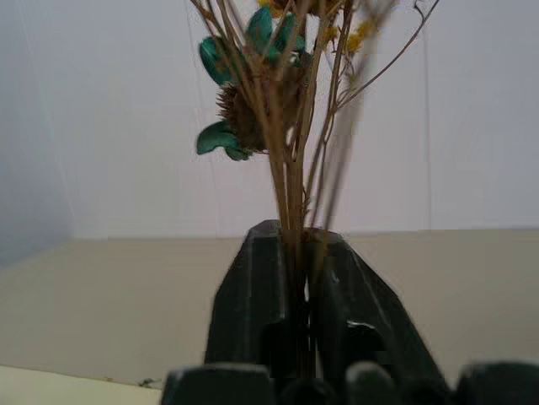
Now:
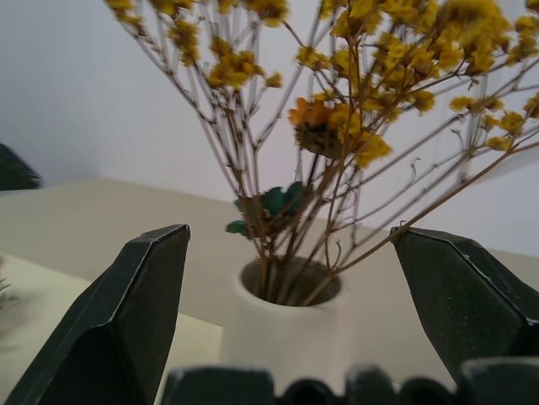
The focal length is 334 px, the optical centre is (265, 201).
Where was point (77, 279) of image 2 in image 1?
[56, 367]
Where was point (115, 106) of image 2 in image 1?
[79, 158]
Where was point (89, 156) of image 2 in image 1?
[61, 216]
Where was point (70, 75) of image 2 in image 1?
[25, 135]
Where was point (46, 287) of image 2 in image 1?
[16, 388]
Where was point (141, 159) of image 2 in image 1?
[117, 207]
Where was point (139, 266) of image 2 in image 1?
on the gripper
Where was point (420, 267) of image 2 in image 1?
on the gripper
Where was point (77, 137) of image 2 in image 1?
[45, 199]
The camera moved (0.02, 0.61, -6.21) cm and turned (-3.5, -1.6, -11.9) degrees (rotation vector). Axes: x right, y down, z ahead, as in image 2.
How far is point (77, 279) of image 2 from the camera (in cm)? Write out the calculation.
Same point in image 1: (56, 367)
Lens distortion: small
Corrected for the turn = (56, 367) rotated by (3.5, 1.6, 11.9) degrees = (47, 297)
Shift in x = 47 − 77 = -30 px
Pixels from centre = 47 − 265 = -218 px
Depth = (focal length × move right − pixels from centre × move ahead) / shift = (334 × 0.02 − (-218) × (-6.21)) / (-30) = (6.68 − 1353.78) / (-30) = -1347.1 / (-30) = 44.9 cm
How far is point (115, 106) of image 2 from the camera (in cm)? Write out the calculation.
Same point in image 1: (79, 158)
Lens distortion: small
Corrected for the turn = (79, 158) rotated by (3.5, 1.6, 11.9) degrees = (103, 101)
Shift in x = 103 − 115 = -12 px
Pixels from centre = 103 − 265 = -162 px
Depth = (focal length × move right − pixels from centre × move ahead) / shift = (334 × 0.02 − (-162) × (-6.21)) / (-12) = (6.68 − 1006.02) / (-12) = -999.34 / (-12) = 83.3 cm
